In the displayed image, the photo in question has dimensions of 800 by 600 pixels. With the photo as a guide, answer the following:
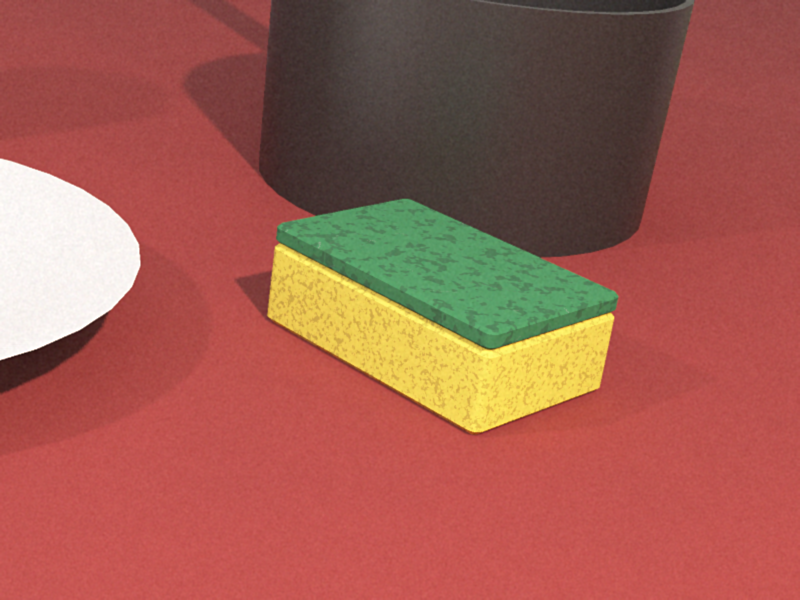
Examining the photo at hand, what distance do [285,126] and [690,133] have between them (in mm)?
276

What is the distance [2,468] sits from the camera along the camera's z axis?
364 mm

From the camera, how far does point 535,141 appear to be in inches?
21.10

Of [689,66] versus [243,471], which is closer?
[243,471]

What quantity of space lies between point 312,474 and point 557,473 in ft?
0.226

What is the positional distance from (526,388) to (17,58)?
0.399 m

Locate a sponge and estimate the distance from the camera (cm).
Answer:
[441, 311], 41.3 cm

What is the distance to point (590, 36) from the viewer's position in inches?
20.66

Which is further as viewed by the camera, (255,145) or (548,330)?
(255,145)

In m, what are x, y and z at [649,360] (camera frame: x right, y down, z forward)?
(0.082, 0.020, 0.482)

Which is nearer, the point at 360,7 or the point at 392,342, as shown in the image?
the point at 392,342

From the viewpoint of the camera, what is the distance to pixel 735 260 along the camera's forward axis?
587 millimetres

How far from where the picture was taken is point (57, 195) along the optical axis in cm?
48.7

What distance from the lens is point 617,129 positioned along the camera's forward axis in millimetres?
551

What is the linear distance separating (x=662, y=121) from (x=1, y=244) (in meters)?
0.264

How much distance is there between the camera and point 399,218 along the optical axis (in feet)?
1.565

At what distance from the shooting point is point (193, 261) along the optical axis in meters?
0.507

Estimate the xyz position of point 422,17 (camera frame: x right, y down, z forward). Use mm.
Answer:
(8, -100, 518)
